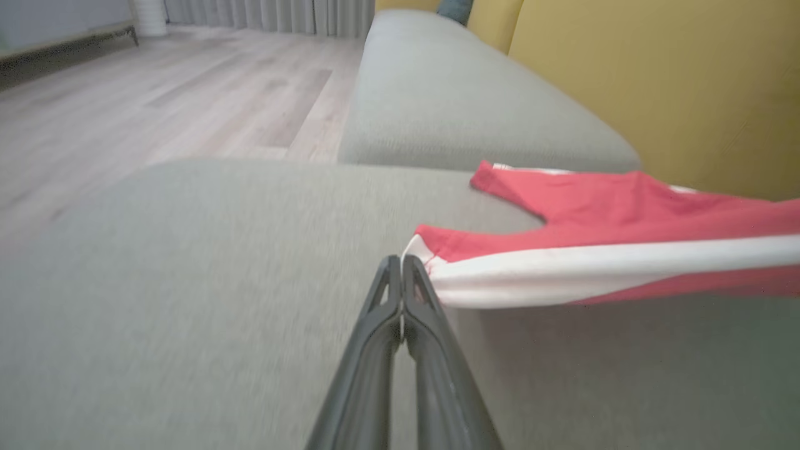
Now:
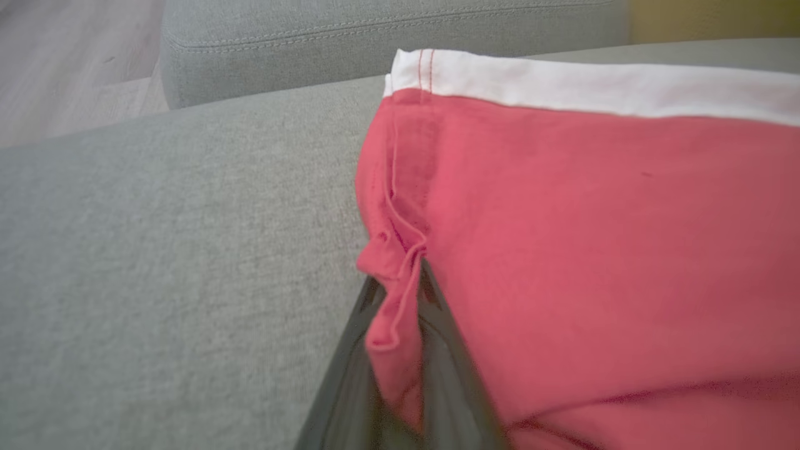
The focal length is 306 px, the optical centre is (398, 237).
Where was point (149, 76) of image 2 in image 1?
[286, 148]
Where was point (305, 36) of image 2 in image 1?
[440, 148]
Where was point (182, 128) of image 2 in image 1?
[404, 170]
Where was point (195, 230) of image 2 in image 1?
[424, 203]
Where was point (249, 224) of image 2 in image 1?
[447, 206]
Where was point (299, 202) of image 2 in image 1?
[466, 204]
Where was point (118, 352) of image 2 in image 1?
[403, 229]
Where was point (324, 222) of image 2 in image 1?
[478, 211]
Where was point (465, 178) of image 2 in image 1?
[538, 210]
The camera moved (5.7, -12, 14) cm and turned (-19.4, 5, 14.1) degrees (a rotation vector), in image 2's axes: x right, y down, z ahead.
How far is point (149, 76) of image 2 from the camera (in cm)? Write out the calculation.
In image 1: (286, 148)
Lens distortion: too large to triangulate
Depth ≈ 80.7 cm
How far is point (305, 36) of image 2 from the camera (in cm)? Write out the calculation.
In image 1: (440, 148)
Lens distortion: small
Without the rotation = (440, 148) rotated by (19.4, -5, -14.1) degrees = (377, 14)
Parallax in x = 377 - 305 = 72 px
Pixels from centre = 377 - 398 = -21 px
Depth = (focal length × move right - pixels from centre × move ahead) / parallax = (306 × 5.7 - (-21) × 14) / 72 = (1744.2 - (-294)) / 72 = 2038.2 / 72 = 28.3 cm
